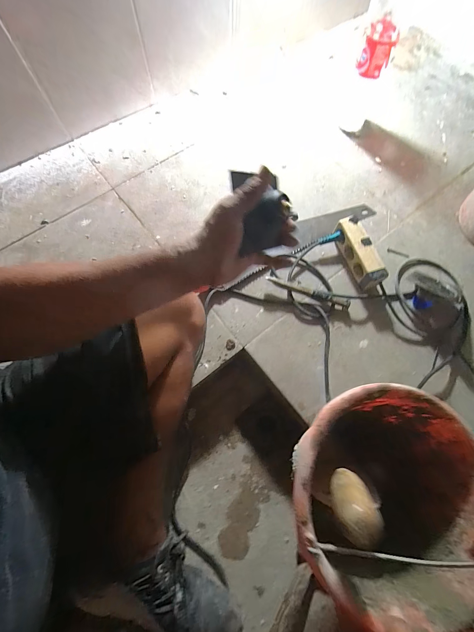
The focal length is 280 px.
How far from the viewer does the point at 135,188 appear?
68.1 cm

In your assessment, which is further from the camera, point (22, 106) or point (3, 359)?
point (22, 106)

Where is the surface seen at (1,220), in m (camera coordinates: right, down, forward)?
(-0.545, -0.220, 0.638)

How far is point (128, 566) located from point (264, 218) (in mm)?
546

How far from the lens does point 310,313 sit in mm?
590

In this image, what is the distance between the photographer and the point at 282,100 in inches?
37.65

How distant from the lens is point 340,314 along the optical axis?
58.8 cm

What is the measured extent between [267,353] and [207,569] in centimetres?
41.8

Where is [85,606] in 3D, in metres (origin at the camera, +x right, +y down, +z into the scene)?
(-0.226, 0.435, 0.412)

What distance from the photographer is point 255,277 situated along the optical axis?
0.609m

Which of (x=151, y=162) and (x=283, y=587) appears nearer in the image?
(x=283, y=587)

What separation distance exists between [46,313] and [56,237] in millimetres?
408

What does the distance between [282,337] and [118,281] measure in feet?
1.165

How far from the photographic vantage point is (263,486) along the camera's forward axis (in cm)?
56.5

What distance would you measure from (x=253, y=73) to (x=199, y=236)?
2.578ft

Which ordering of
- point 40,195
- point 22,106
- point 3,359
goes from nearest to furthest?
point 3,359 → point 22,106 → point 40,195

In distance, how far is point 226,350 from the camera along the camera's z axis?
1.828 ft

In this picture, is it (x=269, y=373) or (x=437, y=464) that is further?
(x=269, y=373)

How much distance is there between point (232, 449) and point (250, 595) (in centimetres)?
24.3

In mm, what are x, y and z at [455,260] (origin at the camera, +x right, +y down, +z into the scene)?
(514, -132, 647)

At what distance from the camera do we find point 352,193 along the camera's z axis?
69.6 centimetres

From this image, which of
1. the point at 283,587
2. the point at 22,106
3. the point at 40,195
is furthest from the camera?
the point at 40,195

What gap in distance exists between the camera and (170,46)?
664 millimetres
